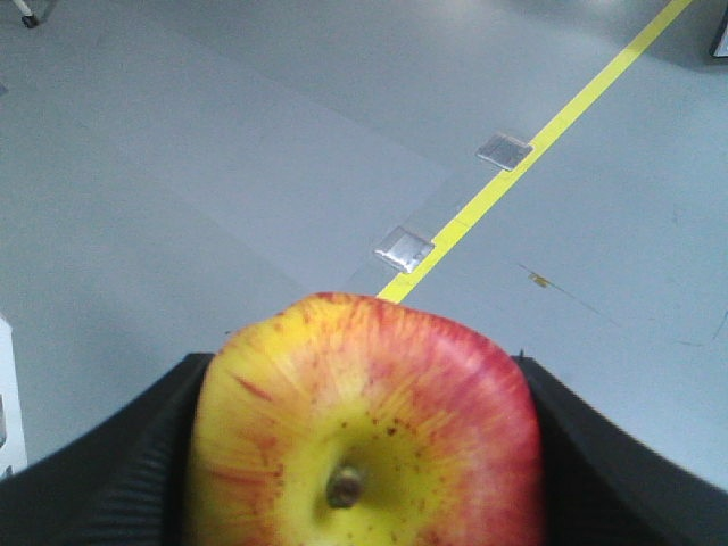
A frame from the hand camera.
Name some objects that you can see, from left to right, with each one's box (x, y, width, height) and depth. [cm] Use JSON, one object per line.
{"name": "silver metal plate", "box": [374, 226, 61, 47], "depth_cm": 140.7}
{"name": "silver metal plate", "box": [477, 133, 56, 38], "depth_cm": 158.6}

